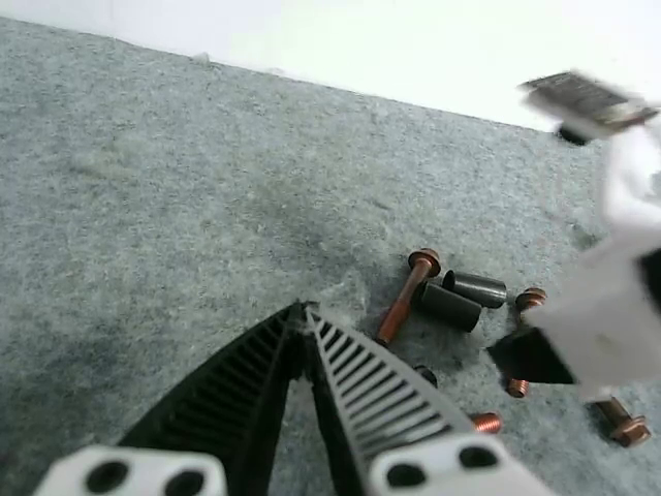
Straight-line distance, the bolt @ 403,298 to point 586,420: 113 mm.
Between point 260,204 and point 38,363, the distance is 149 mm.
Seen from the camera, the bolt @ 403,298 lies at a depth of 261 mm.
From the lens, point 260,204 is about 297 mm away.
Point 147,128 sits 321 mm from the camera.
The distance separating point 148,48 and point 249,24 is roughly 88 mm.
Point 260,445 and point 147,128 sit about 283 mm from each other.
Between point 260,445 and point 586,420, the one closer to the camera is point 260,445.
